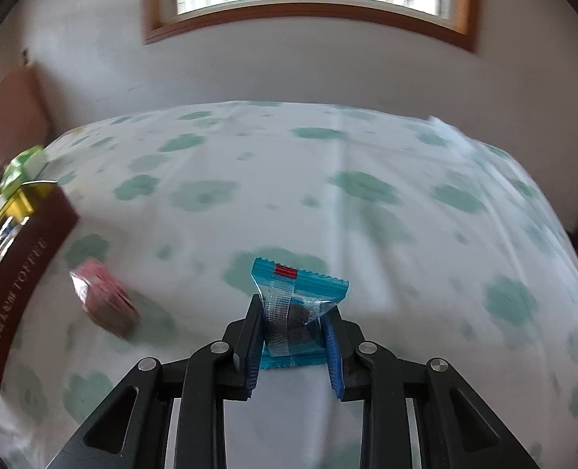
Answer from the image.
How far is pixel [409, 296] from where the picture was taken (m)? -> ~0.136 metres.
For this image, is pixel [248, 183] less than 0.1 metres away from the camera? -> No.
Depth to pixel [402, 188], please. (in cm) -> ~21.2 centimetres.
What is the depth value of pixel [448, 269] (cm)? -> ~14.8 centimetres.
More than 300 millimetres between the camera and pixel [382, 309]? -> No.
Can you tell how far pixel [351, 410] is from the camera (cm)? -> ~9.3 centimetres.
